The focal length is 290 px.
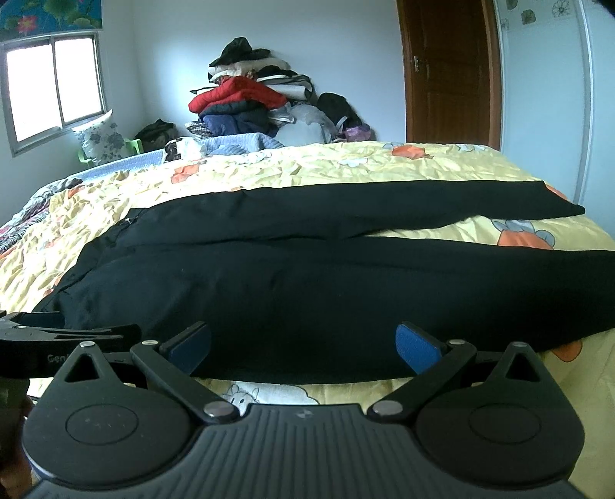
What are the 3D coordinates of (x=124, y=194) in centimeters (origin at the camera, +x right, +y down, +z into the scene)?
(-47.7, -16.9, 64.6)

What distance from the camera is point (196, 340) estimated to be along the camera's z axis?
0.111 m

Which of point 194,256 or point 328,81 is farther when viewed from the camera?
point 328,81

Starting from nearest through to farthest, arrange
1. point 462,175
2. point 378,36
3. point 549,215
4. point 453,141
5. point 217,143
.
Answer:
point 549,215 → point 462,175 → point 217,143 → point 378,36 → point 453,141

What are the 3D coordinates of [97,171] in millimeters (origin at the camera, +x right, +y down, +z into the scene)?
(-1097, -460, 1193)

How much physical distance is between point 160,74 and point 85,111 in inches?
34.93

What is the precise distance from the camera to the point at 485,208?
1.125 ft

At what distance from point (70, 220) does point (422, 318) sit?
0.784 meters

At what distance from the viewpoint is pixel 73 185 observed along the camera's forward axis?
1.005m

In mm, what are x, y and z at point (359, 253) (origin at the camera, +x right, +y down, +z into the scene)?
(57, -4, 290)

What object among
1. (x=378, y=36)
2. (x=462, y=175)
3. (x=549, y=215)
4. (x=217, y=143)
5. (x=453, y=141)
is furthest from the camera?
(x=453, y=141)

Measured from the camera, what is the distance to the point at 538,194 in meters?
0.368

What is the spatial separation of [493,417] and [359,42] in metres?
2.660

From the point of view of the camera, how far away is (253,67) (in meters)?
1.821

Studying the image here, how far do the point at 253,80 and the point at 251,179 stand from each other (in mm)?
1716

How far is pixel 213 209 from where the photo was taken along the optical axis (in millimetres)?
429

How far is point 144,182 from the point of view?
0.699m

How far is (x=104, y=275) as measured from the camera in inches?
12.00

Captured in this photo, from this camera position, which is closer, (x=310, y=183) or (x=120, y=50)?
(x=310, y=183)

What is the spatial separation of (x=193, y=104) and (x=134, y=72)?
1.313 meters

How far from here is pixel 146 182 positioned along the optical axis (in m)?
0.695

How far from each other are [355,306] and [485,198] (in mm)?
298

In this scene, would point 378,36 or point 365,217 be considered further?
point 378,36
